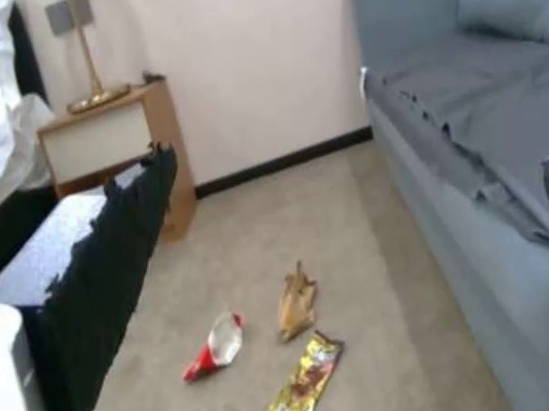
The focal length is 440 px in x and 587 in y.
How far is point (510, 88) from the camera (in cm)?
92.4
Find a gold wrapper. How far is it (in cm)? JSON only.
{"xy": [291, 409], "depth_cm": 84.1}
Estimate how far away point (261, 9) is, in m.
1.854
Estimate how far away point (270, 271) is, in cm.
130.7
